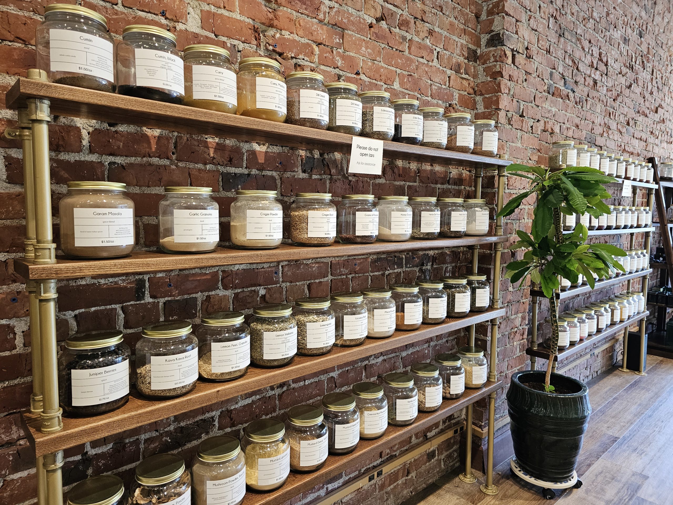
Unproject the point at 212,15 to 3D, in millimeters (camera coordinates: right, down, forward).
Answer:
(-376, -716, 1247)

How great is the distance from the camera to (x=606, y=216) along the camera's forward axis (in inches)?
112

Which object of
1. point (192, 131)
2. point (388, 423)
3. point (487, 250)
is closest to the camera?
point (192, 131)

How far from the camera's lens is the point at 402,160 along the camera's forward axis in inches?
71.8

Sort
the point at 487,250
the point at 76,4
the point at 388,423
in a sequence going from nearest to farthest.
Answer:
the point at 76,4 < the point at 388,423 < the point at 487,250

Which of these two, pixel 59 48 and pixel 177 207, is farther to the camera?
pixel 177 207

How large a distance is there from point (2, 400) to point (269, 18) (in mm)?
1325

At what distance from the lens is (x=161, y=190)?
1.20 meters

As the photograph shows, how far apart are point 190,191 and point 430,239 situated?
37.6 inches

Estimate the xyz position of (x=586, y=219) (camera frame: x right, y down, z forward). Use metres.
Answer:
(1.61, -0.21, 2.66)

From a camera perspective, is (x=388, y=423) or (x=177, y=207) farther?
(x=388, y=423)

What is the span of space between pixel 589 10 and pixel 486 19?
50.1 inches

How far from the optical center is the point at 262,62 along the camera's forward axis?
1099 millimetres

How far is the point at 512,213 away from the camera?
2.17 meters

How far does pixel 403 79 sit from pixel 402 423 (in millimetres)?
1454

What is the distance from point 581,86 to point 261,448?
302 centimetres

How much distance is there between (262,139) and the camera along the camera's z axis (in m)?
1.31

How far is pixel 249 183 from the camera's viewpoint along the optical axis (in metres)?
1.38

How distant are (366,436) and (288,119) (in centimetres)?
113

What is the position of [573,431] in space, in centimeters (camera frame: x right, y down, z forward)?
(107, 81, 186)

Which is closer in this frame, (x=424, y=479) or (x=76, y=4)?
(x=76, y=4)

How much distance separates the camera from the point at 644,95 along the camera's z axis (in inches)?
150

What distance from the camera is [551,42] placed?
7.96 ft
